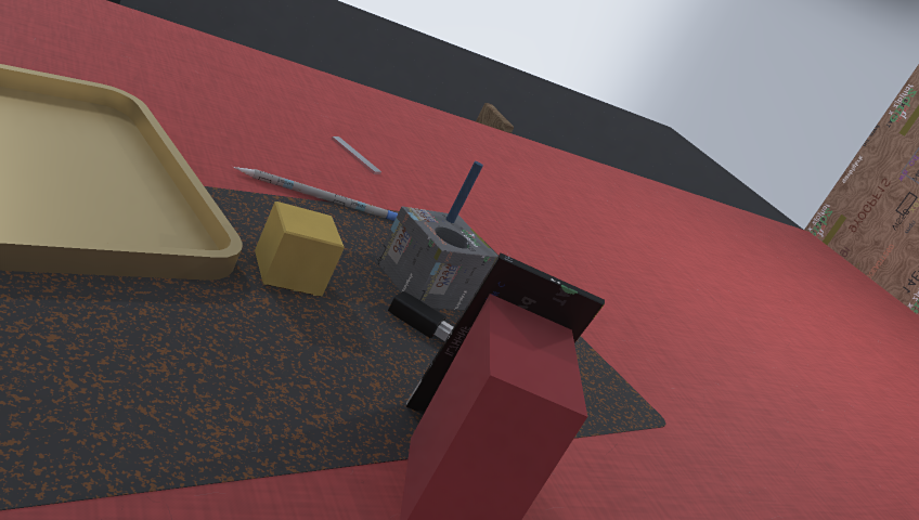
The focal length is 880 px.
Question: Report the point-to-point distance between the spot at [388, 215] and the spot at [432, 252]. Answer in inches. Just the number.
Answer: 5.4

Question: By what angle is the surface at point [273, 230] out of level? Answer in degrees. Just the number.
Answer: 90

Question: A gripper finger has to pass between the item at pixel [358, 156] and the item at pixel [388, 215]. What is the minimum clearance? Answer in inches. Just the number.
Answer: 3.6

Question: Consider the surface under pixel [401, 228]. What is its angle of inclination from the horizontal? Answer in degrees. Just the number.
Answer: 90

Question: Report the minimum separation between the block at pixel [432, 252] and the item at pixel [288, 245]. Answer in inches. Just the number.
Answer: 2.6

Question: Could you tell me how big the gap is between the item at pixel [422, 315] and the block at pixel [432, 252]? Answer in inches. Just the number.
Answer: 0.4

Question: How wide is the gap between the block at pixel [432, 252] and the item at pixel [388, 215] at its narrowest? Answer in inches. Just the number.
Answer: 2.6

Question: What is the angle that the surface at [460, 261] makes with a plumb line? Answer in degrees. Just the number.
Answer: 0

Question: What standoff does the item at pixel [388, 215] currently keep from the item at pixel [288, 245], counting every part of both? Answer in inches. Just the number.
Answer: 4.6

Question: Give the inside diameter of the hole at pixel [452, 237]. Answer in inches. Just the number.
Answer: 1.1

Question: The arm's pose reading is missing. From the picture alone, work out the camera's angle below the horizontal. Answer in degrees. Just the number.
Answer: 22

